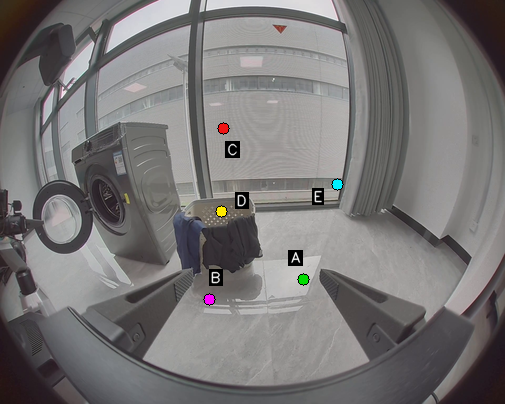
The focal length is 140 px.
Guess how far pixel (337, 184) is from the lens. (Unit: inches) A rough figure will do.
54 in
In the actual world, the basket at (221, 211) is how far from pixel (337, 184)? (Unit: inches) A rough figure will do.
51 in
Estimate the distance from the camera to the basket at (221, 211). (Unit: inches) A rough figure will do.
33 in
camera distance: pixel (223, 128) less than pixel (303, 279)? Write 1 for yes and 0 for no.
0
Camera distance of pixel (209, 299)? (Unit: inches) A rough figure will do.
22 in
